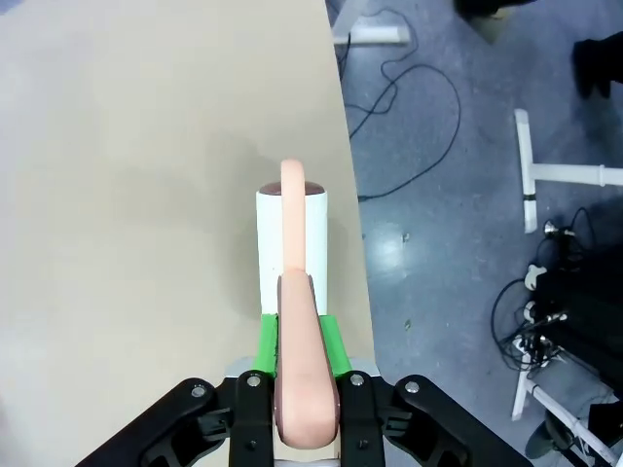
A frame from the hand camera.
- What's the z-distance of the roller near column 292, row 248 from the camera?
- 167 millimeters
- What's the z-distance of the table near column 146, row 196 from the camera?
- 257 millimeters
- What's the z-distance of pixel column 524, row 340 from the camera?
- 1216 millimeters
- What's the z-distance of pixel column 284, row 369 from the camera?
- 105 millimeters
